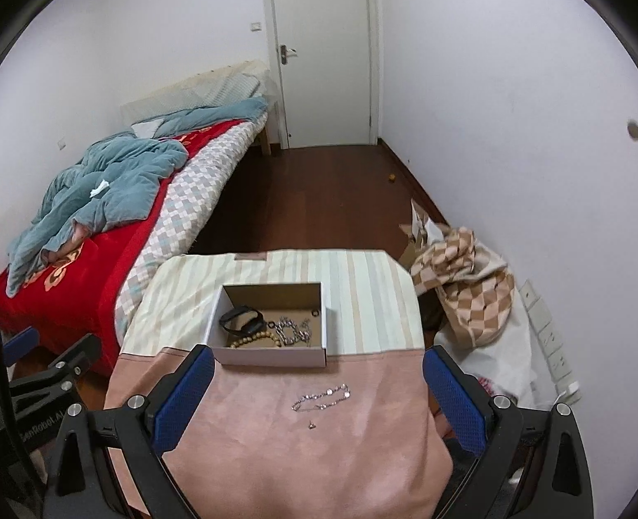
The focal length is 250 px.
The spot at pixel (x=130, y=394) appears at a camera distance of 31.2 cm.
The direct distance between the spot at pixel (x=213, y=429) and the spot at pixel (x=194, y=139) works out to 151.6 cm.
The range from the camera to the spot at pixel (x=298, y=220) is 144.6 cm.
